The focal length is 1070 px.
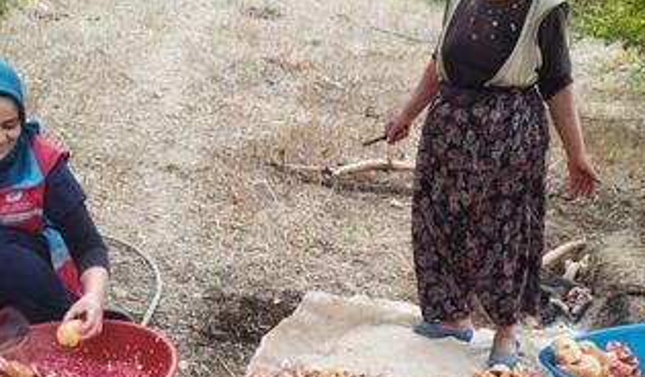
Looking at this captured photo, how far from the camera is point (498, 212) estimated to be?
3.52 m

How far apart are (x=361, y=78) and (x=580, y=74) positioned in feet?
9.02

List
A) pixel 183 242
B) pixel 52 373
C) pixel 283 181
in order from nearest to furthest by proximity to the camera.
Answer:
pixel 52 373, pixel 183 242, pixel 283 181

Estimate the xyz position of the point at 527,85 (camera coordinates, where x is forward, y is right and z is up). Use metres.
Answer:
(3.42, 0.66, 0.33)

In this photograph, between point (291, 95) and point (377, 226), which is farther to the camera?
point (291, 95)

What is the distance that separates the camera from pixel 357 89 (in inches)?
322

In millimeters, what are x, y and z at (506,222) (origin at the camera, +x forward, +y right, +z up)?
(3526, 607, -111)

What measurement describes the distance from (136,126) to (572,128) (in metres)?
3.66

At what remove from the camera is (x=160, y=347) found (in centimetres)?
321

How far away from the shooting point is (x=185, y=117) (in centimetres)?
695

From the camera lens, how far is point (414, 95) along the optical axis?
374cm

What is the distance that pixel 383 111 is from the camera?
24.7ft

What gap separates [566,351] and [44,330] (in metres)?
1.57

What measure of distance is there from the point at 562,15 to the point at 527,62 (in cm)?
19

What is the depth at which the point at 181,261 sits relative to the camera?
15.2 ft

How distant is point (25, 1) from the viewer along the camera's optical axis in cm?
892

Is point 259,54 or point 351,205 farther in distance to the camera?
point 259,54

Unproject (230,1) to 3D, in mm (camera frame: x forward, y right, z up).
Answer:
(11645, -1002, 2042)

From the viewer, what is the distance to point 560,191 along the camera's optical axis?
6.04 m

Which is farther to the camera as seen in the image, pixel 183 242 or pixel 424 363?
pixel 183 242

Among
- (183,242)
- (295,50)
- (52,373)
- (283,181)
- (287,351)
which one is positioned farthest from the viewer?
(295,50)

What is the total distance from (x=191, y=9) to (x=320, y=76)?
283 cm

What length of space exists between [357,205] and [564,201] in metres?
1.20
